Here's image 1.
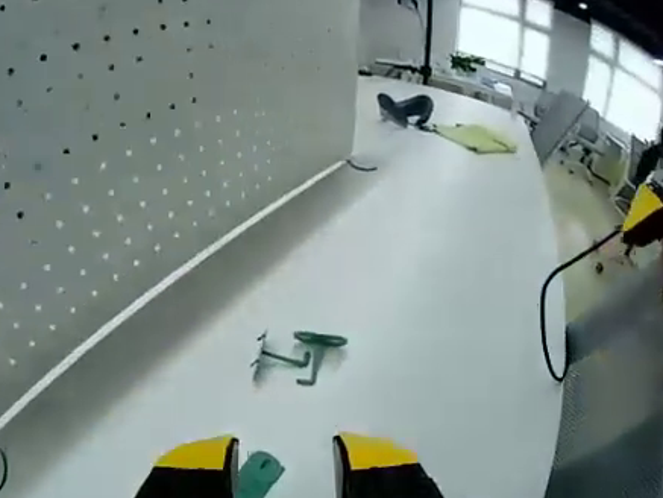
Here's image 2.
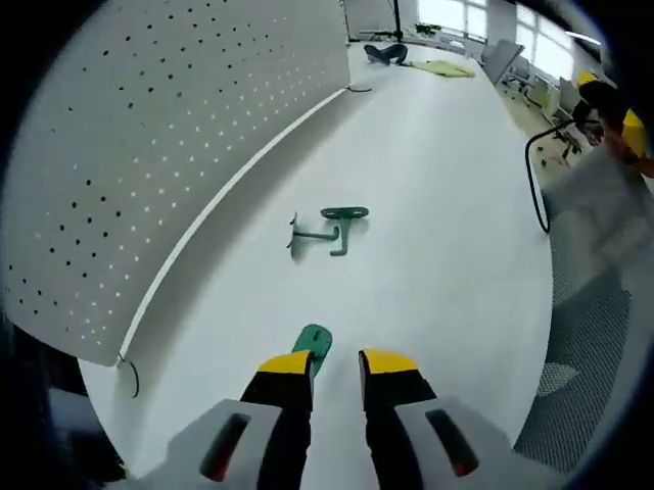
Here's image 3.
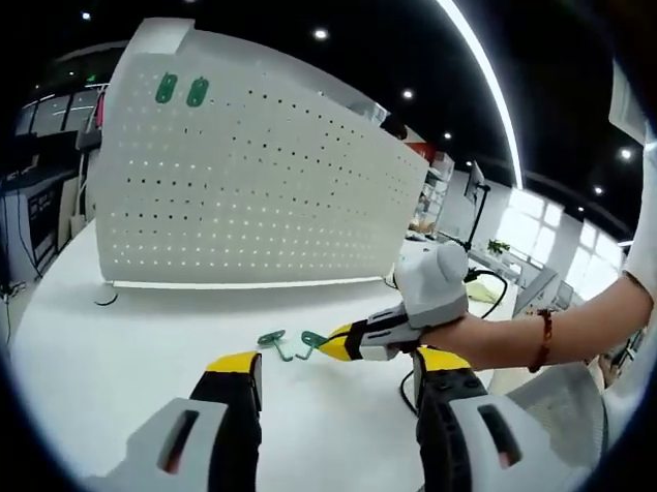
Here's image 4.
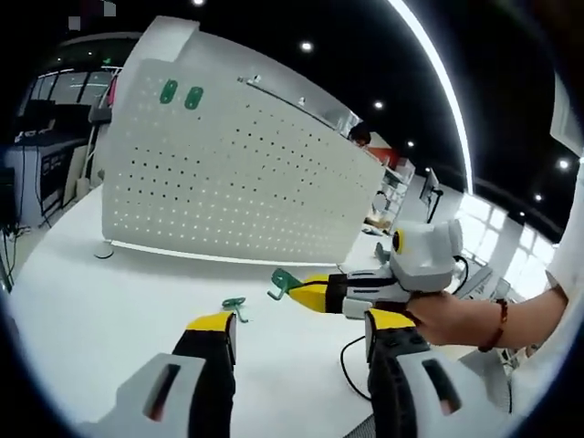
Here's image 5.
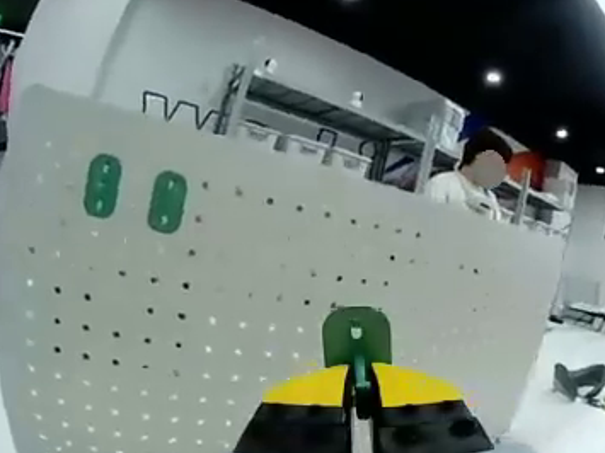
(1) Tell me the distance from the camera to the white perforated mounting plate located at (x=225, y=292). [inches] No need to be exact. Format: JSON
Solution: {"value_in": 11}
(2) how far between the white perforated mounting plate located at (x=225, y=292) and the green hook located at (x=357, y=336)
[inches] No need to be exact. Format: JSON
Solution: {"value_in": 7}
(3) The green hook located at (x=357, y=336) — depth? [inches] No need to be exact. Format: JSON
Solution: {"value_in": 5}
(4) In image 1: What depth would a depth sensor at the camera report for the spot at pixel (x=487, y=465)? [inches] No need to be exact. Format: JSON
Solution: {"value_in": 7}
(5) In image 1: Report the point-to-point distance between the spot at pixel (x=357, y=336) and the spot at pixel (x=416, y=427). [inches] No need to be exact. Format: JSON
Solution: {"value_in": 4}
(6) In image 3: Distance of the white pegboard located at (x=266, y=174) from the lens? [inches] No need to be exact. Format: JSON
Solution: {"value_in": 13}
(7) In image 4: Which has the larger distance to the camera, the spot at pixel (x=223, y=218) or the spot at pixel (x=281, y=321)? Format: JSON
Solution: {"value": "spot at pixel (x=223, y=218)"}
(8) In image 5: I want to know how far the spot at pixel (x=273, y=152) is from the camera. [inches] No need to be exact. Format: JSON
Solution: {"value_in": 11}
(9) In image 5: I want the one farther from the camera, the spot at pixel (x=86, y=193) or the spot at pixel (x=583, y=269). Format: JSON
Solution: {"value": "spot at pixel (x=583, y=269)"}
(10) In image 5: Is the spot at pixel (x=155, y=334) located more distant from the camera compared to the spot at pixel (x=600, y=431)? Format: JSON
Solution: {"value": false}
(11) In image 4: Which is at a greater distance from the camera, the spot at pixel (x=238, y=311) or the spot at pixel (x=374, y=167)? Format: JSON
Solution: {"value": "spot at pixel (x=374, y=167)"}
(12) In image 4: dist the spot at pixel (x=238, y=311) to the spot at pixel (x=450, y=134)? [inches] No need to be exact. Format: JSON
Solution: {"value_in": 167}
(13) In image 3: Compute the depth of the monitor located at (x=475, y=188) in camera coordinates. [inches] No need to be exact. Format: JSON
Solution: {"value_in": 68}
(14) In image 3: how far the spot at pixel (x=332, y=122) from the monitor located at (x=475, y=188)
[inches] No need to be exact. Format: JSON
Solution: {"value_in": 79}
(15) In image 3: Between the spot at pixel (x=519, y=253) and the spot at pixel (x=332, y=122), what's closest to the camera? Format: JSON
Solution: {"value": "spot at pixel (x=332, y=122)"}
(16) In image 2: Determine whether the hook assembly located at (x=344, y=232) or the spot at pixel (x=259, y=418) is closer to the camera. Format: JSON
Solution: {"value": "spot at pixel (x=259, y=418)"}
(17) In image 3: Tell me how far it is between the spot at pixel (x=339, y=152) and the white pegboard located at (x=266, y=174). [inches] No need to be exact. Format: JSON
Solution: {"value_in": 6}
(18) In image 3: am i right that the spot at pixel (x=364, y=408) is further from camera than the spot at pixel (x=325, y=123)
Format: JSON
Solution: {"value": false}
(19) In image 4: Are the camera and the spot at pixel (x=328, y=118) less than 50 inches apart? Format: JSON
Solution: {"value": false}
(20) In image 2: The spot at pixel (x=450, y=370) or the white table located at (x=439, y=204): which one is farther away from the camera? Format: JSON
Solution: {"value": "white table located at (x=439, y=204)"}
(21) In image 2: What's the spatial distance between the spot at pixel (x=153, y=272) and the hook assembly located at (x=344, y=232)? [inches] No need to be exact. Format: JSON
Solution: {"value_in": 9}
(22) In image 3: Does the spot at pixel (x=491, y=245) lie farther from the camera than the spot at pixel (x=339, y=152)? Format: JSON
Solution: {"value": true}
